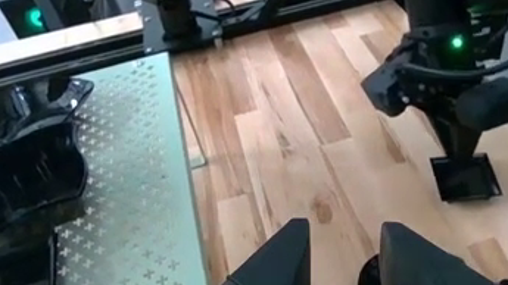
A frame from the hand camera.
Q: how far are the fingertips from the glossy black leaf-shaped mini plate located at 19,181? about 34.3 cm
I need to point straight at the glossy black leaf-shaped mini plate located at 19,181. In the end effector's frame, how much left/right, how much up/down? left 23.2 cm, then down 8.2 cm
